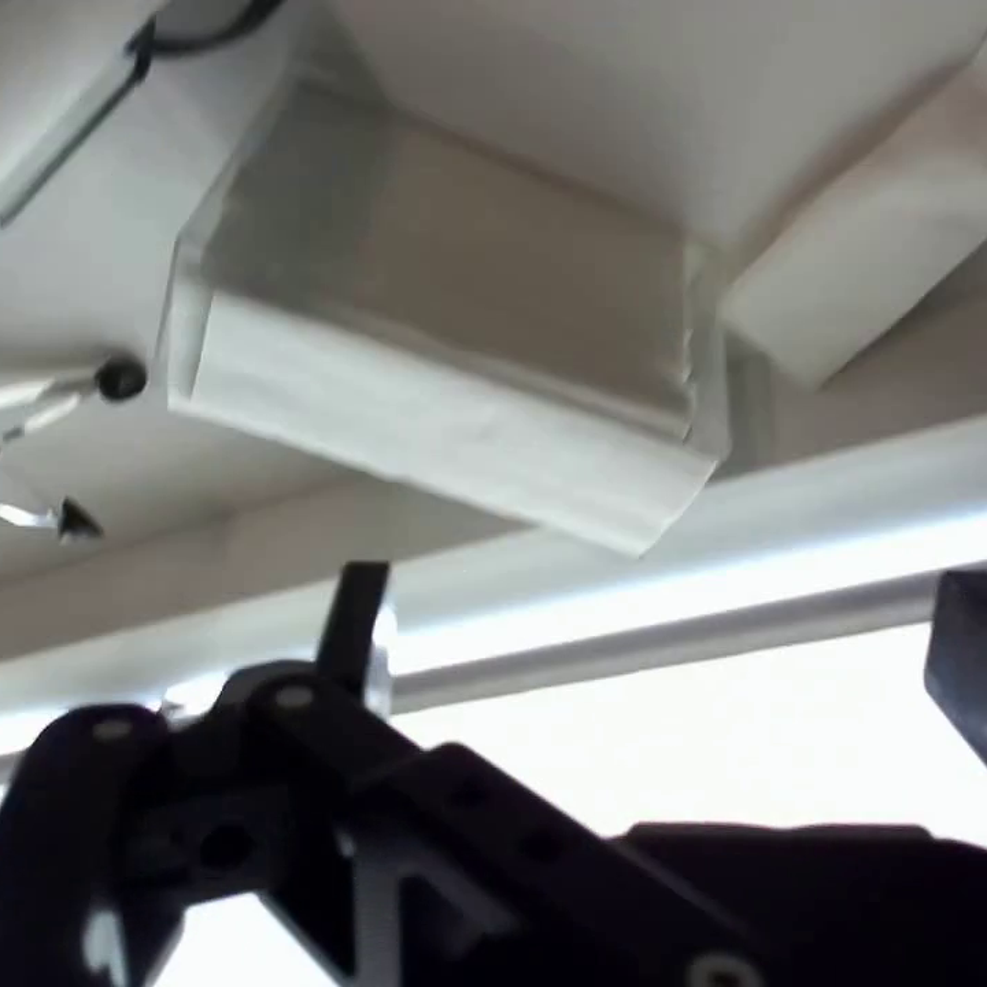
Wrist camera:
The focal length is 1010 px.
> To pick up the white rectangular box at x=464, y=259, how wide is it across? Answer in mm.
260 millimeters
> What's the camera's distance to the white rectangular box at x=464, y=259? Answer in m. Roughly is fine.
0.48 meters
